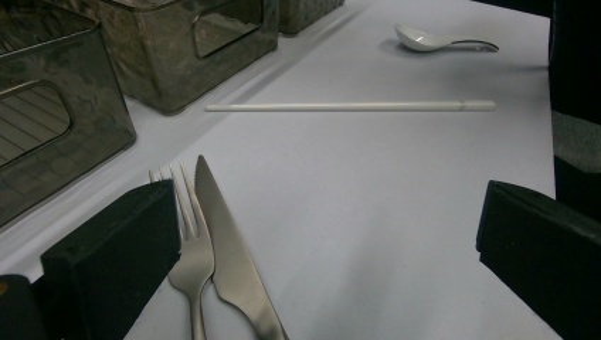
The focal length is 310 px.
Query: Compute the depth difference, the loose chopstick near (x=350, y=106) minus the fork near (x=190, y=248).
Result: About 98 millimetres further away.
Query: Which has more distance from the camera: the white ceramic spoon near (x=433, y=41) or the spot at pixel (x=258, y=166)?
Result: The white ceramic spoon near (x=433, y=41) lies farther out.
Query: Which has the larger distance to the camera, the spot at pixel (x=258, y=118) or the spot at pixel (x=496, y=224)?
Result: I'd go with the spot at pixel (x=258, y=118).
Query: Camera distance of the spot at pixel (x=213, y=220)?
Result: 170 millimetres from the camera.
Query: Measure the straight-line distance from the loose chopstick near (x=350, y=106) to the fork near (x=190, y=248).
Result: It comes to 167 millimetres.
